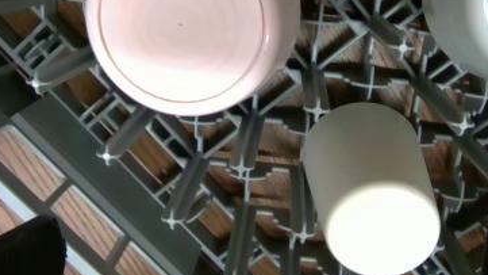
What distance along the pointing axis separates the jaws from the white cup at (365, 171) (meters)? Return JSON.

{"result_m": 0.105}

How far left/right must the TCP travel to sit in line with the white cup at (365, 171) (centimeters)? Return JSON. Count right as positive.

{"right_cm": 4.5}

